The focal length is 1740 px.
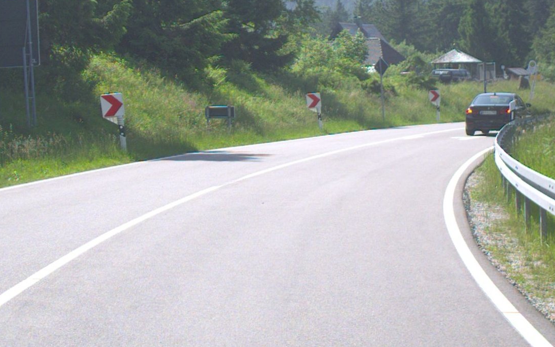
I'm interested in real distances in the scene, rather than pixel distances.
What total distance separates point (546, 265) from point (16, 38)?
25.7 m

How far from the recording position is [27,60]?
4017 cm

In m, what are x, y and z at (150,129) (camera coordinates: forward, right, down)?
(47.54, -3.47, -1.19)

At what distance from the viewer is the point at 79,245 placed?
56.2 ft

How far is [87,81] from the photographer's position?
1818 inches

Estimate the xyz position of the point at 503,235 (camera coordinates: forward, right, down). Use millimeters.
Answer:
(19462, 2495, 674)

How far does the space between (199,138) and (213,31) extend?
1777 centimetres

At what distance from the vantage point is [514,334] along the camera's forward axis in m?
11.5

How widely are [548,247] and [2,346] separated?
28.1 feet

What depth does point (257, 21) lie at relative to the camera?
7666cm

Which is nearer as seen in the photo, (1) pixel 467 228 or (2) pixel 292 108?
(1) pixel 467 228

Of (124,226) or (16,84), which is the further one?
(16,84)

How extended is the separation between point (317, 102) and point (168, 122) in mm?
20154

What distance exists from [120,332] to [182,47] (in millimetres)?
50013

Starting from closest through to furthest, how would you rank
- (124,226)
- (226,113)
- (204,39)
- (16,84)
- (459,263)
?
1. (459,263)
2. (124,226)
3. (16,84)
4. (226,113)
5. (204,39)

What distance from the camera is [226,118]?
181ft

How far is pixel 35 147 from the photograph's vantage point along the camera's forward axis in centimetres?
3771

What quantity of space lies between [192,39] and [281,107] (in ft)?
20.8

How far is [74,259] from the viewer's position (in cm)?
1572

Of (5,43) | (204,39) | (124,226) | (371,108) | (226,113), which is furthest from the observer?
(371,108)

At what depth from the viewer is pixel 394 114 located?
79.2m

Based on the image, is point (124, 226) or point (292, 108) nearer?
point (124, 226)

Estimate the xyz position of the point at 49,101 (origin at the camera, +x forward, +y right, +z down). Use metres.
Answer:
(43.63, -5.73, -1.80)
